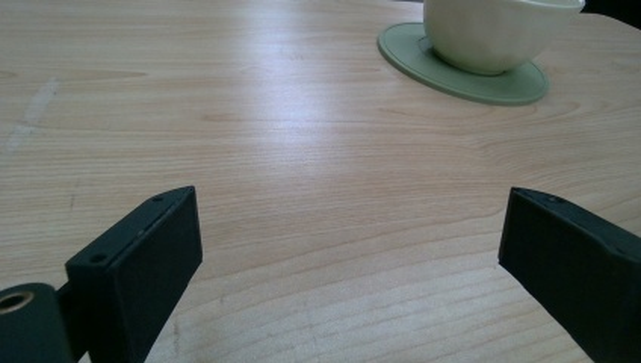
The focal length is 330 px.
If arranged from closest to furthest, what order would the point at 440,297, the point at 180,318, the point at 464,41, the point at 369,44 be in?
the point at 180,318
the point at 440,297
the point at 464,41
the point at 369,44

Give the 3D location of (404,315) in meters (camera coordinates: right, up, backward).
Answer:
(0.033, -0.052, -0.127)

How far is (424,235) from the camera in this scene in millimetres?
156

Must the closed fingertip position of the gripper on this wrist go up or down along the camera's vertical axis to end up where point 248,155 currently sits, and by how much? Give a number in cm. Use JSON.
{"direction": "up", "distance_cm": 2.2}

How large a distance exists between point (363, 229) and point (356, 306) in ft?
0.12

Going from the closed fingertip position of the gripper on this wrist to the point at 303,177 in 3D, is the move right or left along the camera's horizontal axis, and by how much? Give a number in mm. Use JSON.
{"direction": "left", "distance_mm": 19}

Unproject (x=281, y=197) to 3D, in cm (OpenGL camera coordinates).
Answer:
(-1.9, -0.8, -16.0)

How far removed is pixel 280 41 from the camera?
0.28m

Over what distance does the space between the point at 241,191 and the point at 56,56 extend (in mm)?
174

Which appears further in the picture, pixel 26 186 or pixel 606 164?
pixel 606 164

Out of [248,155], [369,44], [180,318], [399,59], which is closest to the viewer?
[180,318]

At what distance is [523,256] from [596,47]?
46.6 cm

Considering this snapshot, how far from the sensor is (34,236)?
128 millimetres

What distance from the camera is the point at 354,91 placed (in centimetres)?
24.2

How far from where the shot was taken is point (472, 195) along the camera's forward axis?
180mm

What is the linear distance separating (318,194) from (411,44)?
217mm

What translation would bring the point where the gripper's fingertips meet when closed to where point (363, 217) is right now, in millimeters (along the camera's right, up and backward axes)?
(11, -10, -46)

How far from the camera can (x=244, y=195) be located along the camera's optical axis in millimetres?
158

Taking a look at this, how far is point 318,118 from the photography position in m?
0.21

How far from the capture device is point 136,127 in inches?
7.11

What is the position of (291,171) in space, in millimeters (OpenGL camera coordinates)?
(-16, 5, -174)

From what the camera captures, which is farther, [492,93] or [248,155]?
[492,93]

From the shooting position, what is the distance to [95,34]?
0.25 m

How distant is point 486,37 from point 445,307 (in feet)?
0.69

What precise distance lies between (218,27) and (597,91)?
0.36 meters

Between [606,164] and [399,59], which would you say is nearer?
[606,164]

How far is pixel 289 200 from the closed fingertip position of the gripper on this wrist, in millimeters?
52
